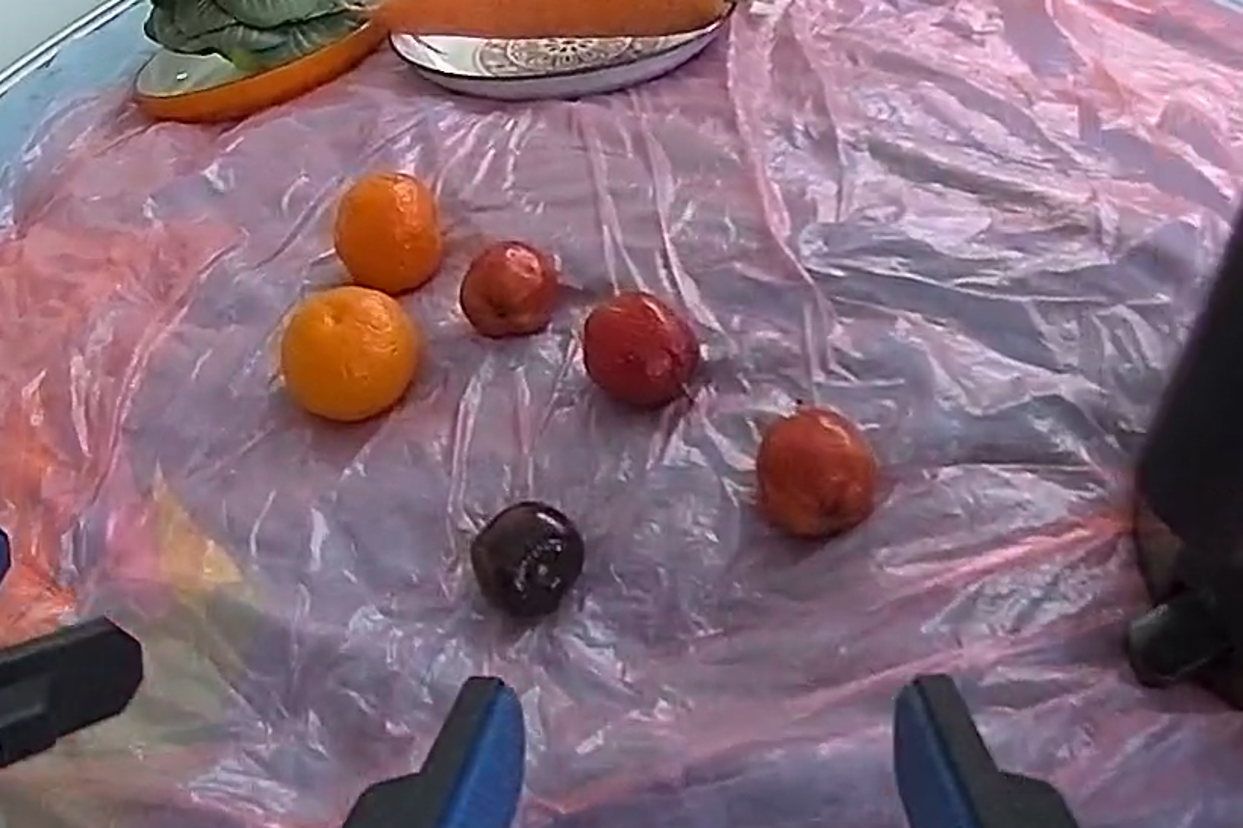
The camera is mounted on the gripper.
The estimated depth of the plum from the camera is 23 cm.
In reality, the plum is 3 cm wide.
